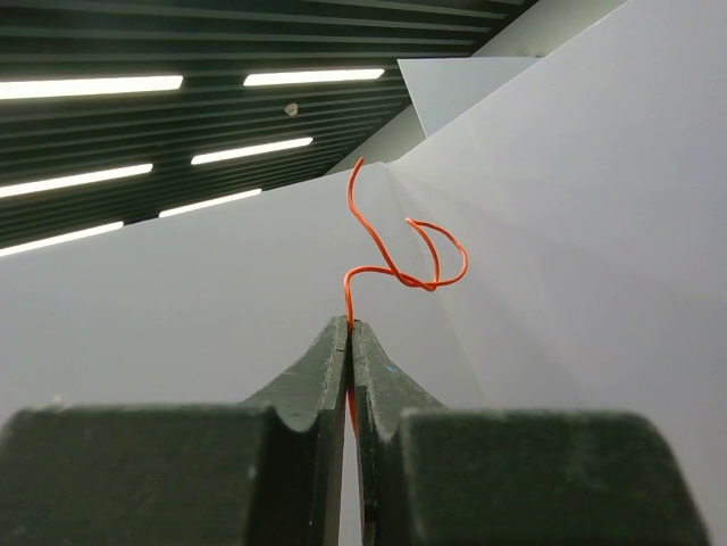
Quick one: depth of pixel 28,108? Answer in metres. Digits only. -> 2.10
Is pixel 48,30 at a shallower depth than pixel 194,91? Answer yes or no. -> yes
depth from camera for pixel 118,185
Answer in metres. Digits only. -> 3.19
